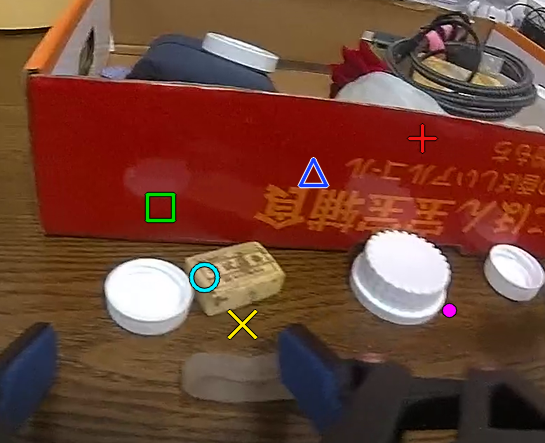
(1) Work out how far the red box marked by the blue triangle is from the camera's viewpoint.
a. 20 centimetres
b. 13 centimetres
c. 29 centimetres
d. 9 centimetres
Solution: a
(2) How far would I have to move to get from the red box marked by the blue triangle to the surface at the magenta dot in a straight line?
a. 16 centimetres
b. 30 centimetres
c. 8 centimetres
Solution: c
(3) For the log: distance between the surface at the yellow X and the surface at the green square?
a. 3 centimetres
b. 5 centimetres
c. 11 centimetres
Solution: b
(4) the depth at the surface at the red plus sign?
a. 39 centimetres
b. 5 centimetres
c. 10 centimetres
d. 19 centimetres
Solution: d
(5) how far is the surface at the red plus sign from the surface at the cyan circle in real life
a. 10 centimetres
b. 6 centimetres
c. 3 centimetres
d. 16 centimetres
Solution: a
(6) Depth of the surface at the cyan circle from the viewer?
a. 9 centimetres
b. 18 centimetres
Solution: b
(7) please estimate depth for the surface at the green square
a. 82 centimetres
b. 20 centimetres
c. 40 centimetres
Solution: b
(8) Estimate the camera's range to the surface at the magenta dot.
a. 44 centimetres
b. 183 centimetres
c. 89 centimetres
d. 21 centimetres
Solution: d
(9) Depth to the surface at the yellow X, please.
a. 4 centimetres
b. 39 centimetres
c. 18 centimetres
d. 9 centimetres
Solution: c
